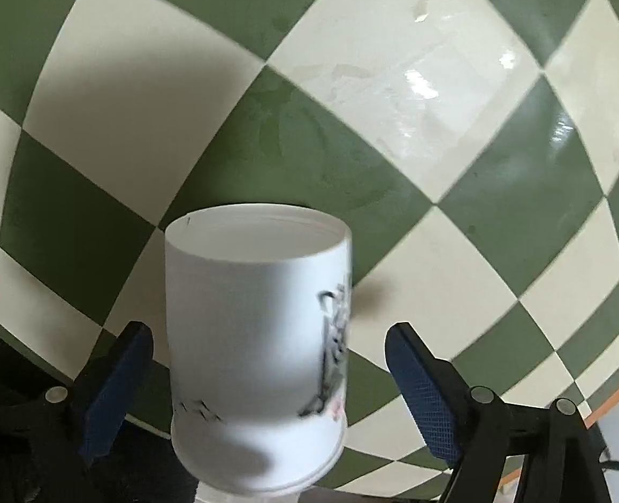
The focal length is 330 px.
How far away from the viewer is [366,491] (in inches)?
10.19

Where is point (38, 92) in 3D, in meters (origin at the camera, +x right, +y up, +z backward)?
(-0.093, 0.056, -0.077)

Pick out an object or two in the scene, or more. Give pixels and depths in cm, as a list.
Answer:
- white cup [257,344]: 7.7 cm
- green-and-cream checkered table [323,60]: 8.4 cm

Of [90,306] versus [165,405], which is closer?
[90,306]

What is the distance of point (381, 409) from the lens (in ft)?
0.565

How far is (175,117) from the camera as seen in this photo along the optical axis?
8.9cm

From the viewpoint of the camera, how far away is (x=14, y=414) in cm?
4.7

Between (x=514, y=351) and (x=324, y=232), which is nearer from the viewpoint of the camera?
(x=324, y=232)

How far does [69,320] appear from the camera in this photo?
0.129 metres

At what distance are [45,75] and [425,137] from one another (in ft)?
0.428

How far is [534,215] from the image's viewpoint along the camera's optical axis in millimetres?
114

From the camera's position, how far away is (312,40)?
8.1 centimetres

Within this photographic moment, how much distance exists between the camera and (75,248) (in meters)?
0.109

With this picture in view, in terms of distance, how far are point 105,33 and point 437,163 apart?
115 millimetres

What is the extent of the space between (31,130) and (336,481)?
0.313 meters

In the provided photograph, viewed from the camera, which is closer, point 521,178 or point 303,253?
point 303,253

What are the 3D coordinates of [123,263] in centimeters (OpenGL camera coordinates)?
(-7.1, -0.5, -11.4)

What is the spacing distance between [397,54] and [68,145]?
11.2cm
